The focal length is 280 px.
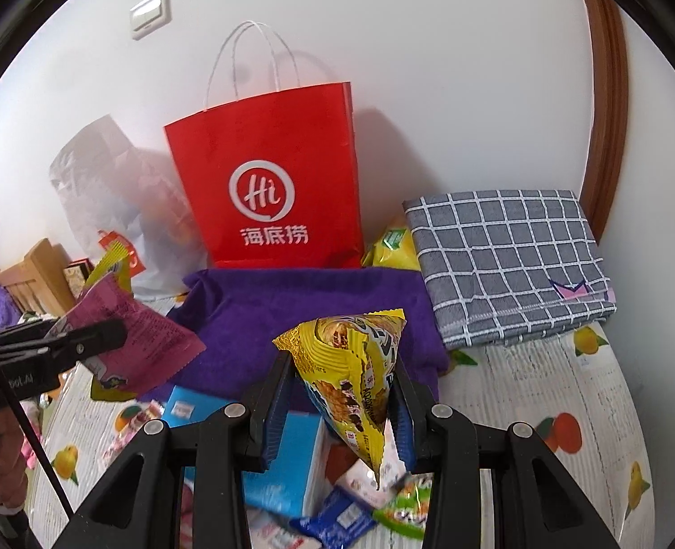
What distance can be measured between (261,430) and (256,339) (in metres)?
0.288

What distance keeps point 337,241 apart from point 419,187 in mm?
184

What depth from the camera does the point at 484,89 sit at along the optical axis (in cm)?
31.2

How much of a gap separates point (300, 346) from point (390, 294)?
0.903ft

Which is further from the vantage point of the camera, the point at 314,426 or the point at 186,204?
the point at 186,204

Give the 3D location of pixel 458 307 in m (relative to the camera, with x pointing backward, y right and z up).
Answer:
(-0.296, 0.140, -0.038)

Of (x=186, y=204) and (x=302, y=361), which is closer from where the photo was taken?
(x=302, y=361)

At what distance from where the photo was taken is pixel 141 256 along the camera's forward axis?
1.135ft

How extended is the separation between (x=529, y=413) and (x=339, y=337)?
0.919ft

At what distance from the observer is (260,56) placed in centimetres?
31.0

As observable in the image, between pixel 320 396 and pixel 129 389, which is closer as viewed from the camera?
pixel 320 396

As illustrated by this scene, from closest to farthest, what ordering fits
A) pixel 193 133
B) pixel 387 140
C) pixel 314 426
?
1. pixel 314 426
2. pixel 193 133
3. pixel 387 140

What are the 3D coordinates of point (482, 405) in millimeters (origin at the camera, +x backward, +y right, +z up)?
(-237, 152, -135)

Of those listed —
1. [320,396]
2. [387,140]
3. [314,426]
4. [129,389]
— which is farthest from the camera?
[387,140]

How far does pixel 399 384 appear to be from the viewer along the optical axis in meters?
0.085

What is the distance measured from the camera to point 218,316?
0.372 metres

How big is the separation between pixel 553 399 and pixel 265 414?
1.055 feet

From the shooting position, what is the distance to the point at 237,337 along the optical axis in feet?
1.120

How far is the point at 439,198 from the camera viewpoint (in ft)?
1.262

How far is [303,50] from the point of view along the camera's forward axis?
30.5cm

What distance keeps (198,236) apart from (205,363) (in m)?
0.207

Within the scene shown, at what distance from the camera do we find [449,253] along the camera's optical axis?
345 millimetres

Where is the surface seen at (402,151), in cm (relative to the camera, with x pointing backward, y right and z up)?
(-39.7, 10.1, 19.4)
